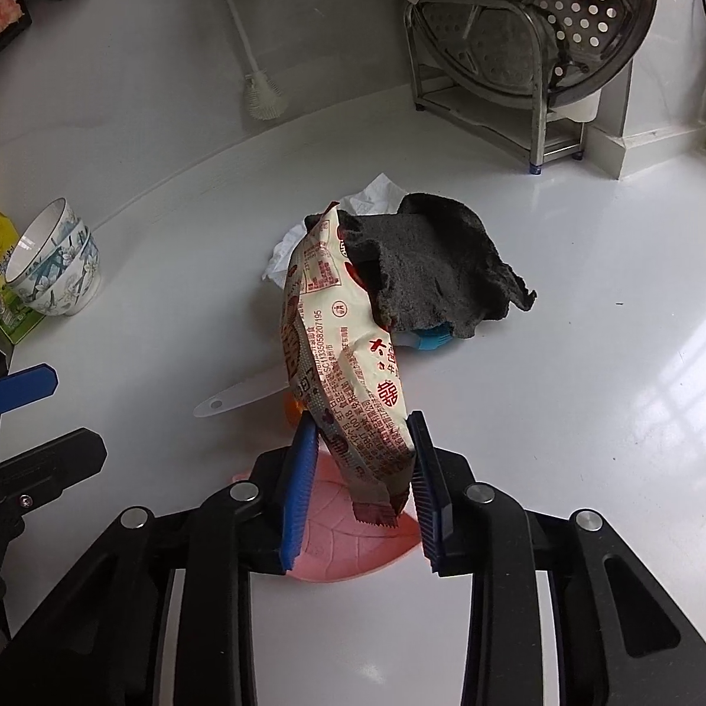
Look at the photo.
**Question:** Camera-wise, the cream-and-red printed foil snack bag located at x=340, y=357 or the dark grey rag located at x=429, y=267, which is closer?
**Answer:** the cream-and-red printed foil snack bag

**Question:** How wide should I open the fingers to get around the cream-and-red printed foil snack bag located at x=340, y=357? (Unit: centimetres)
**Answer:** approximately 3.6 cm

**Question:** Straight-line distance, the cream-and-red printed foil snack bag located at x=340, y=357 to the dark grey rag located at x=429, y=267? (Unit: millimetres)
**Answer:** approximately 124 mm

